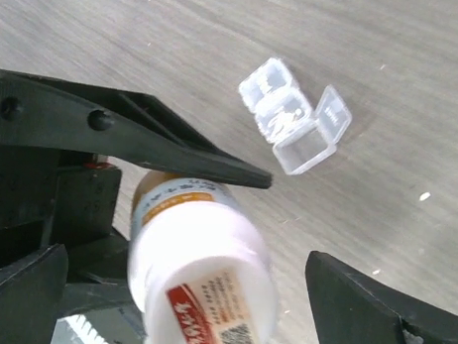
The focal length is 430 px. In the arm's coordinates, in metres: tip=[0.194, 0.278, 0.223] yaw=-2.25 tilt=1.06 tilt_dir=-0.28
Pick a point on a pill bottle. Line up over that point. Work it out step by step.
Pill bottle: at (198, 263)
Going straight down, the gripper lands at: (182, 258)
Offset right in the picture ≈ 0.019 m
Offset up in the picture ≈ 0.000 m
Picture right, in the arm's axes = (cos(yaw), sin(yaw)) = (cos(-2.25), sin(-2.25)) = (-0.628, -0.778)
Picture up, in the arm's axes = (-sin(yaw), cos(yaw)) = (0.778, -0.628)
Move = offset right × picture right + offset up × picture up = 0.019 × (-0.628, -0.778) + 0.000 × (0.778, -0.628) = (-0.012, -0.015) m
Goal = tip + move = (0.194, 0.278) + (-0.012, -0.015) = (0.182, 0.263) m
Distance to move = √((-0.012)² + (-0.015)²) = 0.019 m
Lined up before the move (within 0.02 m)? 0.019 < 0.02, so yes
